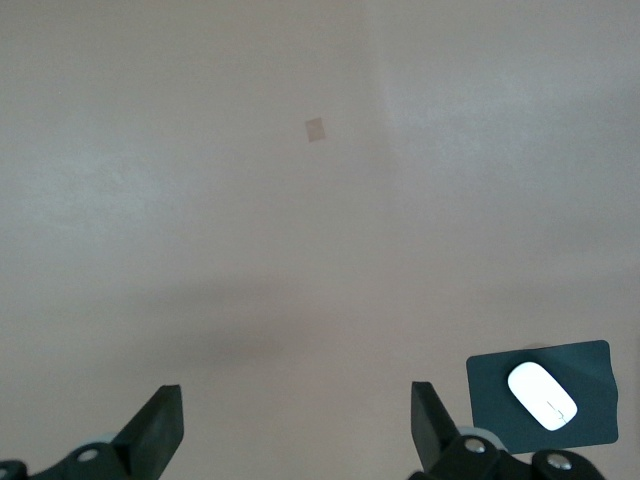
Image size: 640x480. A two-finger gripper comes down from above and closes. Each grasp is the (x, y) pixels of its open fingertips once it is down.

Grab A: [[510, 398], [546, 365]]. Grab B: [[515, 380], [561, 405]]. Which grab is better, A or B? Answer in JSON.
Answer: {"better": "A", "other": "too_narrow"}

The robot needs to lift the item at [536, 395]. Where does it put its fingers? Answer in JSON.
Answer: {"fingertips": [[517, 409], [559, 375]]}

